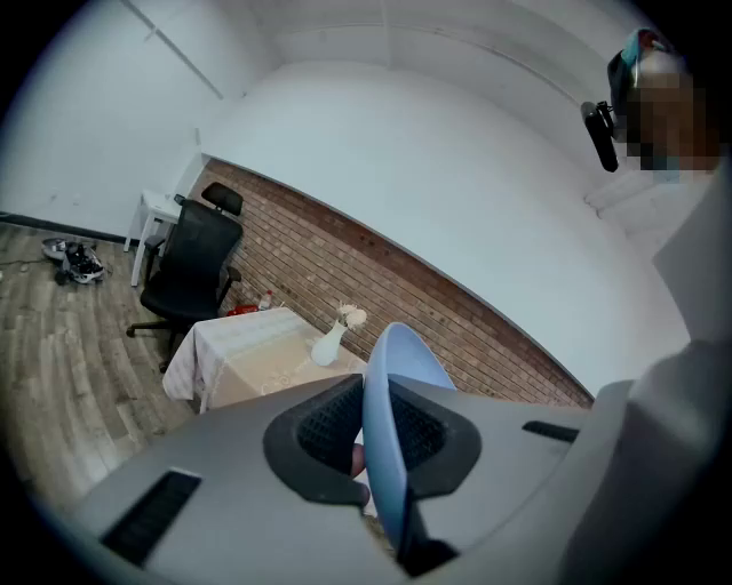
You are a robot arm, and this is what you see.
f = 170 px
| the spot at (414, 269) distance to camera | 43.6 inches |
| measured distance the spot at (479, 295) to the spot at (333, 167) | 50.6 inches |
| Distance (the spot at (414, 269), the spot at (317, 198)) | 31.9 inches |
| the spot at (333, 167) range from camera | 41.7 inches |
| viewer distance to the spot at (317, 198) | 41.9 inches |
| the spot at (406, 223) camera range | 38.8 inches |
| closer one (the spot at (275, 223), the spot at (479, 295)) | the spot at (479, 295) |
